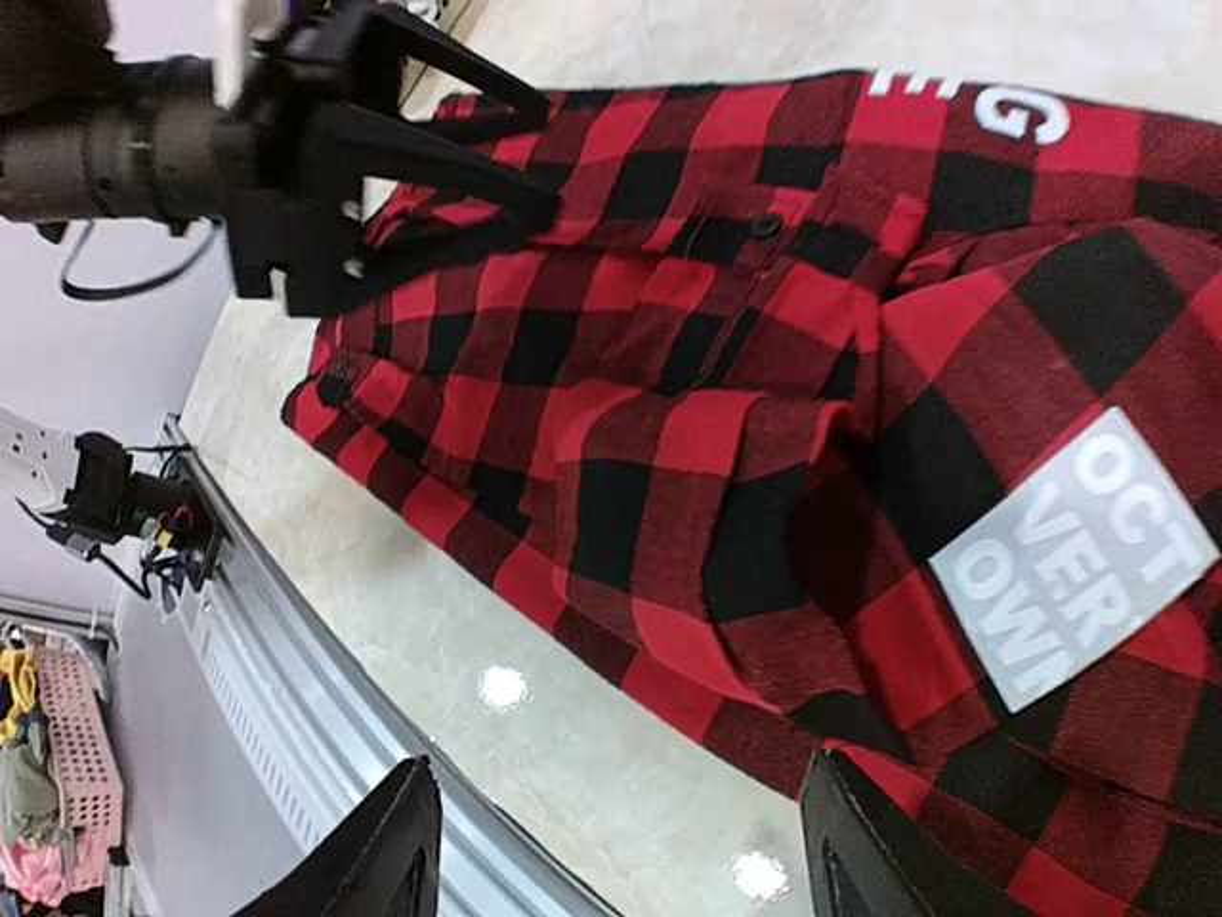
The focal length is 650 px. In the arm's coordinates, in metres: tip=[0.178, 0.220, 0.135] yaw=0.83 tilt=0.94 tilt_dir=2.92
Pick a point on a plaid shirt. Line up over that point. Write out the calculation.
Plaid shirt: pixel (821, 306)
Spot straight below the gripper: (803, 737)
Error right in the picture ≈ 0.020 m
Error up in the picture ≈ 0.124 m
Picture right, in the arm's axes = (cos(yaw), sin(yaw)) = (cos(0.83), sin(0.83)) = (0.675, 0.738)
Picture up, in the arm's axes = (-sin(yaw), cos(yaw)) = (-0.738, 0.675)
Move = error right × picture right + error up × picture up = 0.020 × (0.675, 0.738) + 0.124 × (-0.738, 0.675) = (-0.078, 0.098) m
New position = tip + move = (0.178, 0.220) + (-0.078, 0.098) = (0.100, 0.318) m
Distance to move = √((-0.078)² + 0.098²) = 0.125 m
Lined up to begin with (within 0.02 m)? 0.125 ≥ 0.02, so no
